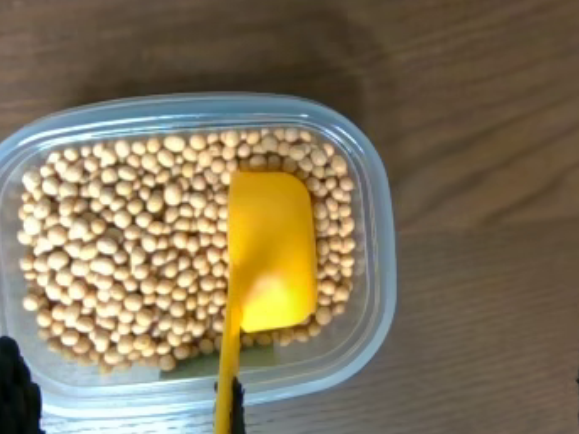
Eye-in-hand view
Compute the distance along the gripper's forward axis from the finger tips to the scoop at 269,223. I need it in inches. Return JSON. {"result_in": 4.5}
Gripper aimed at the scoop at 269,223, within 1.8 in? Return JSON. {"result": true}
